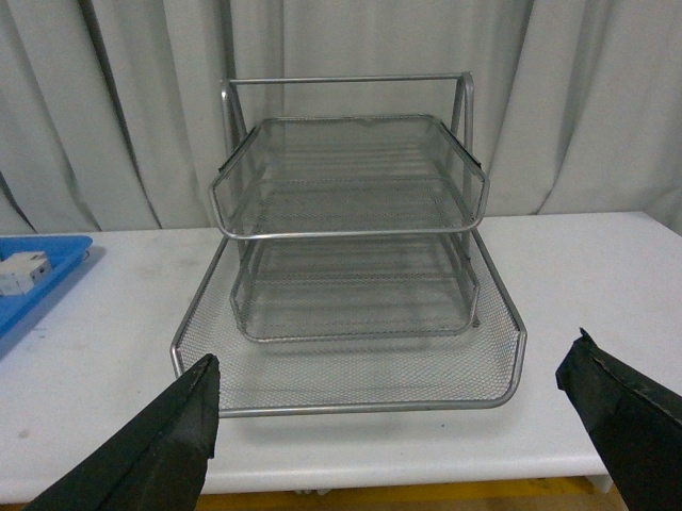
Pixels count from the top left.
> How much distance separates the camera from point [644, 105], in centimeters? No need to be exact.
about 63 cm
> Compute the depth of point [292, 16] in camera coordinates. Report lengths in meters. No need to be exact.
about 0.58 m
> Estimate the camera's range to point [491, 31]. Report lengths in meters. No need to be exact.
about 0.59 m
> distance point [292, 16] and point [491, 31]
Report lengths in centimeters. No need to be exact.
about 28 cm
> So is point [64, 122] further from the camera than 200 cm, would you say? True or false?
false
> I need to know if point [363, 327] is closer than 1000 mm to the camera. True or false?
true
